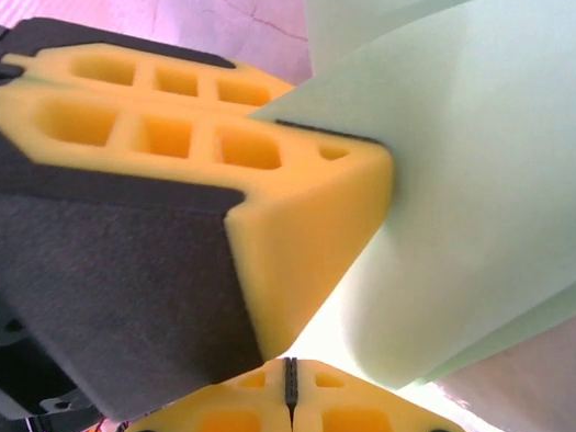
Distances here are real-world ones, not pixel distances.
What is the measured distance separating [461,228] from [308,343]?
67 millimetres

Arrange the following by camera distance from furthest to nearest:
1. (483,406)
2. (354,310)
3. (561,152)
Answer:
(354,310) → (483,406) → (561,152)

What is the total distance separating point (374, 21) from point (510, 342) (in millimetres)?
62

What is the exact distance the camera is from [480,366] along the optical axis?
0.267ft

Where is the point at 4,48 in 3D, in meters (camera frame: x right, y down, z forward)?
(-0.046, -0.027, 0.069)

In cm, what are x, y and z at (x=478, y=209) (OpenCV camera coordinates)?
(3.2, -0.1, 7.3)

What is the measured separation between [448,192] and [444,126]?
1.2 cm

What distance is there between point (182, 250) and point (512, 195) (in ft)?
0.167

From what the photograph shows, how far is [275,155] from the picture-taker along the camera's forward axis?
0.069 metres

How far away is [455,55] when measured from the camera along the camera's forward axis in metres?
0.067

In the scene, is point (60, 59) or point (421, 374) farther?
point (421, 374)

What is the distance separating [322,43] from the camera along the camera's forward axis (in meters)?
0.090

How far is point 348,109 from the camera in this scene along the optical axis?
0.075 meters

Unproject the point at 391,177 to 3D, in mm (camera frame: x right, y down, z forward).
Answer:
(19, -7, 81)

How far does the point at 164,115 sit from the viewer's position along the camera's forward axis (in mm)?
65

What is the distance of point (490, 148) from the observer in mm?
68

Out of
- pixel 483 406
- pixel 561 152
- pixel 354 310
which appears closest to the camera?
pixel 561 152

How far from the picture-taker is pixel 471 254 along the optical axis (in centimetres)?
7.6

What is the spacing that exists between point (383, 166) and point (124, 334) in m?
0.050

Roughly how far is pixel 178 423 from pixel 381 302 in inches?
2.05

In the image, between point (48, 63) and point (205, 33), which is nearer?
point (48, 63)

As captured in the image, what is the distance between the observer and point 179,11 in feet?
0.439

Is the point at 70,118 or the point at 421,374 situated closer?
the point at 70,118
